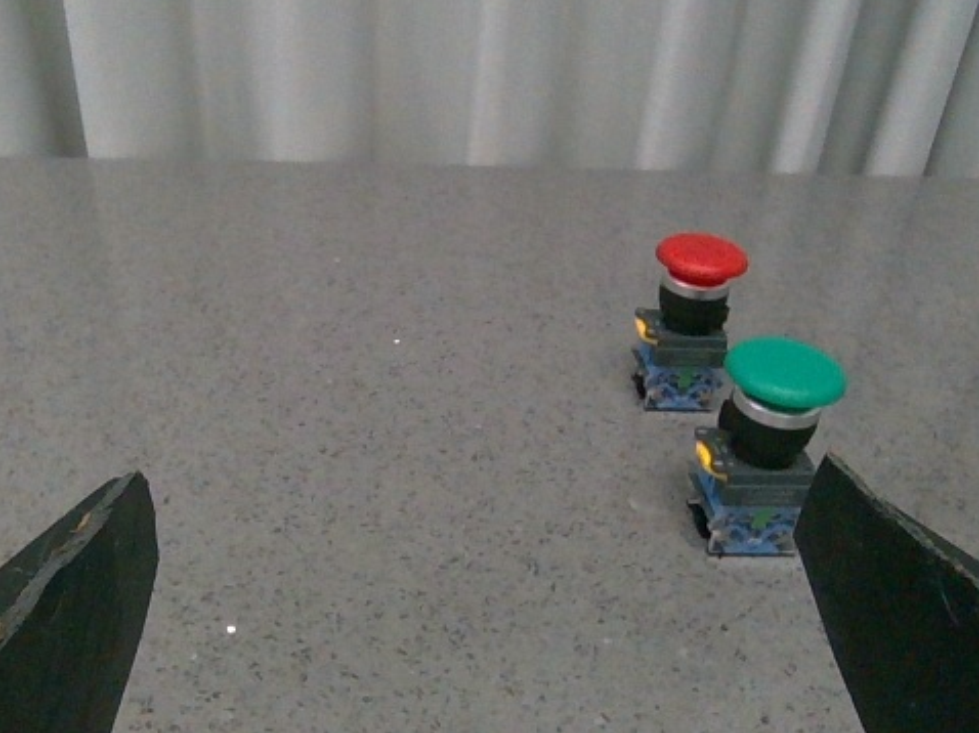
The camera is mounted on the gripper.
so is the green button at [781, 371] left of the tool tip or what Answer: no
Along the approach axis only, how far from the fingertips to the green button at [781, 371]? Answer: ~14.3 centimeters
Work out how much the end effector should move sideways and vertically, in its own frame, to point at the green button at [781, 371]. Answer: right: 11.7 centimeters, down: 8.0 centimeters
